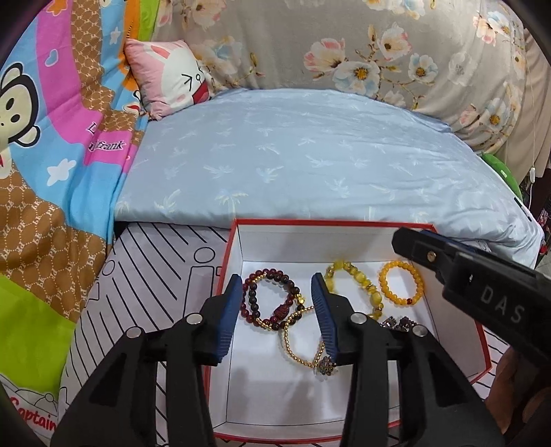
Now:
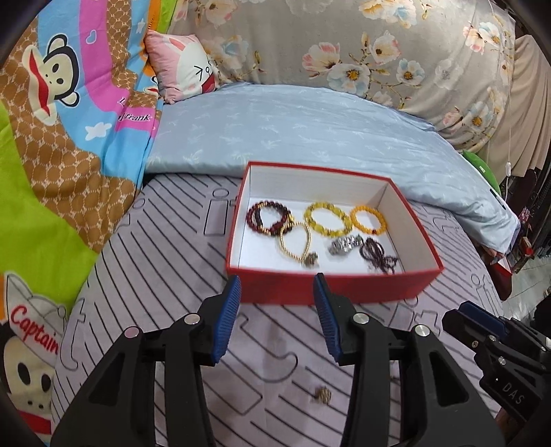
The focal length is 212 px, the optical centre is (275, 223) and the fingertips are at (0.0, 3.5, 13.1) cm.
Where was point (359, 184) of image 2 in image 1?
[389, 235]
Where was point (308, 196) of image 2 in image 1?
[322, 255]
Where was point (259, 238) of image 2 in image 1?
[256, 332]
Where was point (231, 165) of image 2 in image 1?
[216, 214]
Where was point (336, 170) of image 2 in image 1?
[356, 223]
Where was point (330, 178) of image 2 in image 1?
[349, 232]
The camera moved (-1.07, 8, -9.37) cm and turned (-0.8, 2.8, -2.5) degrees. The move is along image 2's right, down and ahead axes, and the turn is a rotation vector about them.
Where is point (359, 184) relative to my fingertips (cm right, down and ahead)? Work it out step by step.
Match in image 1: (389, 235)
Lens distortion: too large to triangulate
Depth ~ 31.5 cm
Right of the camera ~ 13.3 cm
Down from the camera ~ -6.2 cm
Offset = (right, down, depth) - fingertips = (13.3, -6.2, 31.5) - (0.0, 3.5, 13.1) = (13.3, -9.7, 18.4) cm
If I closed now, would that point be between the fingertips? no
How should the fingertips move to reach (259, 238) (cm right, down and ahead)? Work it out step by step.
Match in image 1: (256, 332)
Lens distortion: too large to triangulate
Depth ~ 27.4 cm
Right of the camera = (x - centre x) * depth / focal length = (259 - 275) * 27.4 / 212 = -2.1 cm
Down from the camera = (y - centre y) * depth / focal length = (238 - 223) * 27.4 / 212 = 1.9 cm
Offset = (right, down, depth) - fingertips = (-2.1, 1.9, 27.4) - (0.0, 3.5, 13.1) = (-2.1, -1.6, 14.3) cm
If I closed now, would that point be between the fingertips? no
